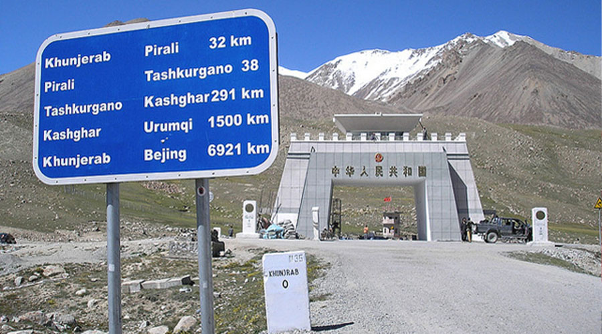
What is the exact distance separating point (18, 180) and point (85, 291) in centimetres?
3790

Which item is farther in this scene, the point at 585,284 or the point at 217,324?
the point at 585,284

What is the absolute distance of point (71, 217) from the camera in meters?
40.3

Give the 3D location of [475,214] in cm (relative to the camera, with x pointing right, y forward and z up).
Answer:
(1043, 3275, -285)

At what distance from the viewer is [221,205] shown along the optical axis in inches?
2372

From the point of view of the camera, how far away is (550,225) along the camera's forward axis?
5666cm

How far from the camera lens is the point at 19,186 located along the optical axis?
1855 inches

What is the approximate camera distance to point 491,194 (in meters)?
73.2

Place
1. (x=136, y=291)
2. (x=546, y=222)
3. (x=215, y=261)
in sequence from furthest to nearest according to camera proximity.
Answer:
(x=546, y=222) → (x=215, y=261) → (x=136, y=291)

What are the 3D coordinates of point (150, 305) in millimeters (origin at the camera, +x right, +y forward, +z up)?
(-3910, 14305, -3614)

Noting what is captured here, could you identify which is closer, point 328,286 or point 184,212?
point 328,286

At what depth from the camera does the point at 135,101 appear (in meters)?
4.68

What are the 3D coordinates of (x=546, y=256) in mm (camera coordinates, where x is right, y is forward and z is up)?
(9494, 21219, -3475)

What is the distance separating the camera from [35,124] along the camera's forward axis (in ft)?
15.7

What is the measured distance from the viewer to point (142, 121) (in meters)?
4.64

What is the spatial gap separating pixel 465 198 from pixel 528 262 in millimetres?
14719

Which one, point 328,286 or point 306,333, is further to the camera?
point 328,286

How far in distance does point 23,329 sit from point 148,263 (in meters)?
8.91

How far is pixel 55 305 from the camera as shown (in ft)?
48.7

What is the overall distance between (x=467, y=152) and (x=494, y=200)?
38646mm

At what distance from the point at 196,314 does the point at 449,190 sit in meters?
21.4

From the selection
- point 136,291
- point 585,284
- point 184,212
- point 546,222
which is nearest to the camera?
point 585,284

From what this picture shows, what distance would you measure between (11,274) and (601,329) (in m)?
18.0
